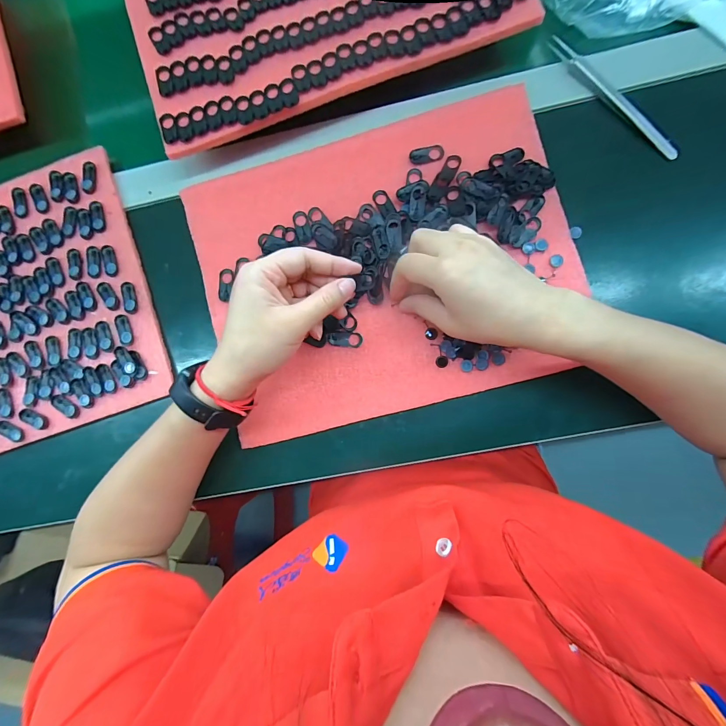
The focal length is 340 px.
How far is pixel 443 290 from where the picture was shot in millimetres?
238

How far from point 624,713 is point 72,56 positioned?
797mm

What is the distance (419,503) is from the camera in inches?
10.57

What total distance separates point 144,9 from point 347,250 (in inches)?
11.99

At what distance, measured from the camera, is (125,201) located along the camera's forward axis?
0.35 metres

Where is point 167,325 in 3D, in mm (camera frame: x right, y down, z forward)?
(-197, -38, 339)

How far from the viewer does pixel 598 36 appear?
314 mm

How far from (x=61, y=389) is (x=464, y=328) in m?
0.39

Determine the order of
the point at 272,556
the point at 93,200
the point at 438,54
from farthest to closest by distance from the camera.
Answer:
1. the point at 93,200
2. the point at 438,54
3. the point at 272,556

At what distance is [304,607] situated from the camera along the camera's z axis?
21.2cm

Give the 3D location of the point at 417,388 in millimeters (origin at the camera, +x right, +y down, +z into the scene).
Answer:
(50, 23, 306)

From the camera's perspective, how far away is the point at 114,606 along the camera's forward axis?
0.741 feet

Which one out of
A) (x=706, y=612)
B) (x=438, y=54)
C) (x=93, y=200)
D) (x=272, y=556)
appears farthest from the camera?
(x=93, y=200)

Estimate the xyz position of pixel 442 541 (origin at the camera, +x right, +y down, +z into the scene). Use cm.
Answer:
(5.5, 12.2, 23.1)

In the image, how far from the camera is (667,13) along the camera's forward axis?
311mm

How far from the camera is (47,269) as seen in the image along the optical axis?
345mm

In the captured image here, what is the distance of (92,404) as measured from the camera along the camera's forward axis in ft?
1.09

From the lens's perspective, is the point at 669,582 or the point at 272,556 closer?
the point at 669,582

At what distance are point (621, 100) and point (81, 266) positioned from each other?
0.54 m

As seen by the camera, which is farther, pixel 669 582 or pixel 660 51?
pixel 660 51

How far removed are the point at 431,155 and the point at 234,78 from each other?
0.643ft

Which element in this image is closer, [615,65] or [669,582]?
[669,582]

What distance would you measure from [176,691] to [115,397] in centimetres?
25.3
